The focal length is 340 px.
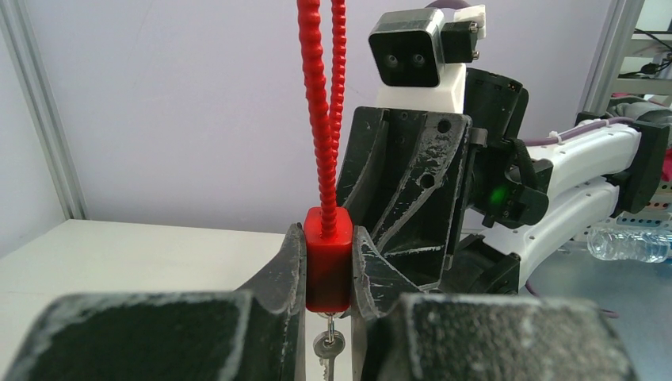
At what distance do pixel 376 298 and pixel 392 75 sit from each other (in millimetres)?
172

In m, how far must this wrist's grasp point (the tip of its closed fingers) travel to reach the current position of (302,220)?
0.596

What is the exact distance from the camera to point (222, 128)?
26.37 inches

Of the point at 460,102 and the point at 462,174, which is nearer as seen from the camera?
the point at 462,174

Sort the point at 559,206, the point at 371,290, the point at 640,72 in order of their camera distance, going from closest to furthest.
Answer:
the point at 371,290 → the point at 559,206 → the point at 640,72

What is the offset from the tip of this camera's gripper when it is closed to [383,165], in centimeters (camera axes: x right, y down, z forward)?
(3.0, -3.4, 6.2)

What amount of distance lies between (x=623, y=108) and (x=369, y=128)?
2.194 feet

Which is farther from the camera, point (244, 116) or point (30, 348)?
point (244, 116)

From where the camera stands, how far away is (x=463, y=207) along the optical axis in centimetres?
20.8

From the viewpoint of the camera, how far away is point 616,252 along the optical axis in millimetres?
623

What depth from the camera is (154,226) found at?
70.4 cm

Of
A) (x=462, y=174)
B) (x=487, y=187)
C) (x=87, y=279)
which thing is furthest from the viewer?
(x=87, y=279)

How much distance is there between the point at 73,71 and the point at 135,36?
0.149 m

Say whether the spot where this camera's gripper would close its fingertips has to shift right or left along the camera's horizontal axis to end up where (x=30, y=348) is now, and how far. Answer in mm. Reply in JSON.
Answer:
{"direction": "left", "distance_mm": 26}

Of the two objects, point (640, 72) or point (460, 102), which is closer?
point (460, 102)

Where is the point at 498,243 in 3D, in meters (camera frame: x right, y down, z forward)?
(0.179, 0.058, 0.381)

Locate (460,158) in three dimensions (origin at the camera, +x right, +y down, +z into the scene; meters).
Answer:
(0.065, -0.018, 0.182)

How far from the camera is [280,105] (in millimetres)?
647

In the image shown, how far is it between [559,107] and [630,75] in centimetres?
23.4

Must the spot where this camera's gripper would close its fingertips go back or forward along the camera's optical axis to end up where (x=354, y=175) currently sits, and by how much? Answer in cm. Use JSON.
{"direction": "forward", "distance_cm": 5.2}

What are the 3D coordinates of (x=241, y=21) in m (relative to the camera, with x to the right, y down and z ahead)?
(-0.170, -0.296, 0.592)

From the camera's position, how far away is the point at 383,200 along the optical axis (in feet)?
0.685

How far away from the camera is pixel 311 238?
120mm

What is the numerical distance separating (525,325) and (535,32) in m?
0.687

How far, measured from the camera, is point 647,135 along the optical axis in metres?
0.387

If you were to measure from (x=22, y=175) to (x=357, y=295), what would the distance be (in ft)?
2.706

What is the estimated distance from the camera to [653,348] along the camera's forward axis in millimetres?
453
